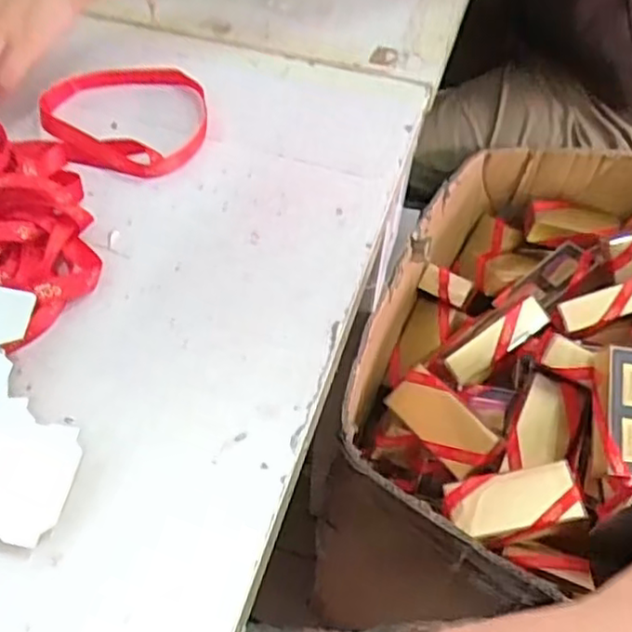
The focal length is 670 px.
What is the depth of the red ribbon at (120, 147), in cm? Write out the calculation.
Edges: (39, 118), (208, 118)
Actual span ≈ 11.4 cm
Span in the image = 208 − 39 = 169 px
Depth = focal length × actual span / span in the image = 670 × 11.4 / 169 = 45.2 cm
